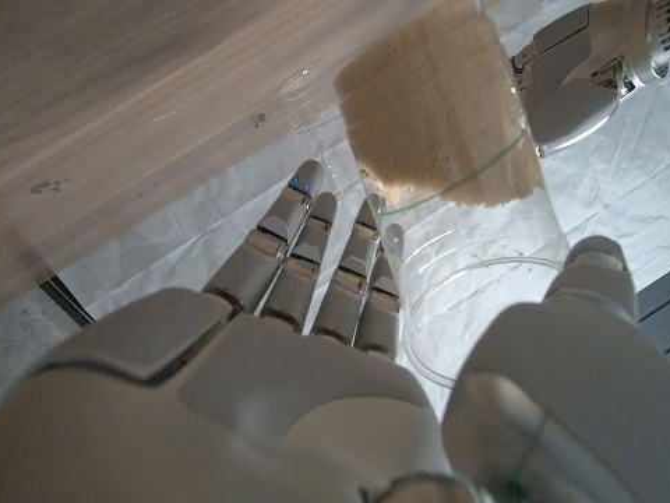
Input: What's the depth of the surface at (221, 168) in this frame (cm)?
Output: Somewhere near 63.4 centimeters.
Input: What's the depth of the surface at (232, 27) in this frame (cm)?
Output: Somewhere near 17.9 centimeters.
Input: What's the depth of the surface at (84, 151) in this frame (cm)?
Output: Somewhere near 21.9 centimeters.
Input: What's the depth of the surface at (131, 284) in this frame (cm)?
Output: Somewhere near 72.6 centimeters.
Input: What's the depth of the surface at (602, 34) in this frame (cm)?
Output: Somewhere near 24.5 centimeters.
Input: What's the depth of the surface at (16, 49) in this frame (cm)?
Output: Somewhere near 11.5 centimeters.
